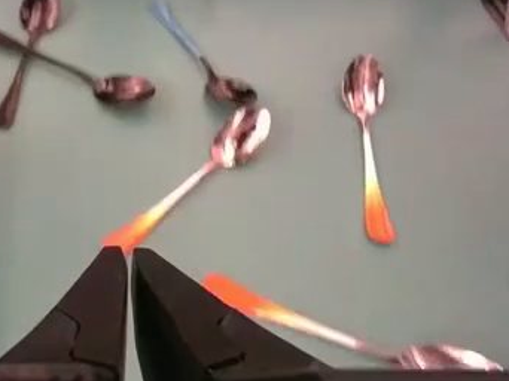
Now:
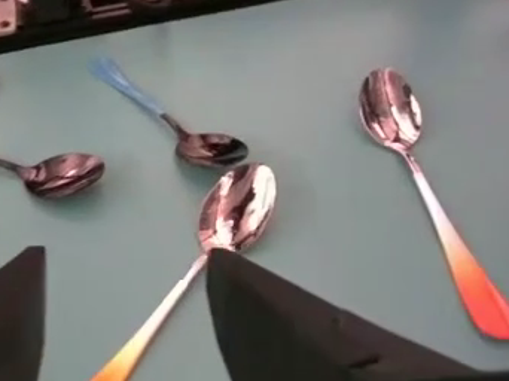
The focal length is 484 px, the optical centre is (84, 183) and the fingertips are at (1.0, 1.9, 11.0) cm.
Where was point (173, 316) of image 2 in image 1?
[186, 197]
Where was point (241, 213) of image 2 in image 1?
[244, 139]
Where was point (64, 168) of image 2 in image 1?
[128, 86]
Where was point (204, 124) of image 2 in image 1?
[230, 70]
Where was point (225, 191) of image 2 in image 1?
[236, 124]
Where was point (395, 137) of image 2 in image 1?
[360, 107]
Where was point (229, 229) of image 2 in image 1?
[234, 148]
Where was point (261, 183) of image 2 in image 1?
[261, 123]
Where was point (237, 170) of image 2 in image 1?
[247, 110]
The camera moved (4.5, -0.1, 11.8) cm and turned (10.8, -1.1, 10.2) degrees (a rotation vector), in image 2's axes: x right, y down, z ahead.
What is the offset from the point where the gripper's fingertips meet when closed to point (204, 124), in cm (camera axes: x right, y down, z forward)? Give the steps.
Match in image 1: (230, 70)
Lens distortion: small
Corrected for the turn = (230, 70) rotated by (-10.8, 1.1, -10.2) degrees = (222, 138)
Disparity in x = 222 - 204 = 18 px
Pixels from centre = 222 - 84 = 138 px
Depth = (focal length * move right - pixels from centre * move ahead) / disparity = (484 * 4.5 - 138 * 11.8) / 18 = (2178 - 1628.4) / 18 = 549.6 / 18 = 30.5 cm
Right of the camera = (x - centre x) * depth / focal length = (204 - 84) * 30.5 / 484 = 7.6 cm
Down from the camera = (y - centre y) * depth / focal length = (124 - 183) * 30.5 / 484 = -3.7 cm
Offset = (right, down, depth) - fingertips = (7.6, -3.7, 30.5) - (1.0, 1.9, 11.0) = (6.6, -5.6, 19.5) cm
Would closing now pinch that exact spot? no
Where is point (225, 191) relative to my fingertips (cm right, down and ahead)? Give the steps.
Match in image 1: (236, 124)
Lens distortion: small, but the point shifts too little to triangulate reliably
Depth: about 25.4 cm
Right of the camera = (x - centre x) * depth / focal length = (225 - 84) * 25.4 / 484 = 7.4 cm
Down from the camera = (y - centre y) * depth / focal length = (191 - 183) * 25.4 / 484 = 0.4 cm
Offset = (right, down, depth) - fingertips = (7.4, 0.4, 25.4) - (1.0, 1.9, 11.0) = (6.4, -1.5, 14.4) cm
Would closing now pinch that exact spot? no
